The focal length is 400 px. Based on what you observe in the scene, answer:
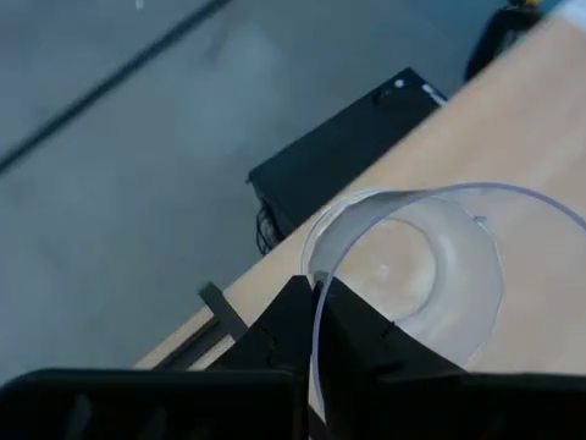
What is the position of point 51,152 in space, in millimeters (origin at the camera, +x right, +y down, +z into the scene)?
(-898, -252, 1423)

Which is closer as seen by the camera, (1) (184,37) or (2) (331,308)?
(2) (331,308)

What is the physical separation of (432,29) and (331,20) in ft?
1.224

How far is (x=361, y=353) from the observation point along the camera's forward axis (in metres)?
0.064

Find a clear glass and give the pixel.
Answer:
(468,281)

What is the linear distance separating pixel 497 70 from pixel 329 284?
29.8 centimetres

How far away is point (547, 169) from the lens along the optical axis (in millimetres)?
282

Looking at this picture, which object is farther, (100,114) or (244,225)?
(100,114)

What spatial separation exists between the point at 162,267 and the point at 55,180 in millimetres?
548

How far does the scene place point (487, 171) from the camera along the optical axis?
11.18 inches

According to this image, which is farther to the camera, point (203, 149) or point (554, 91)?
point (203, 149)

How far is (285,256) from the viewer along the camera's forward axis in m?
0.267

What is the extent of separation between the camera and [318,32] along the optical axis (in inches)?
59.13

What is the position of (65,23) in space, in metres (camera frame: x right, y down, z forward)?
(-0.955, -0.821, 1.607)

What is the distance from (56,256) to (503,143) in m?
1.395

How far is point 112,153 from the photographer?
55.10 inches

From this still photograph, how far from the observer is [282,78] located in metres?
1.446

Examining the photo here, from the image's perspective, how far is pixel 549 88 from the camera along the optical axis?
0.305 m
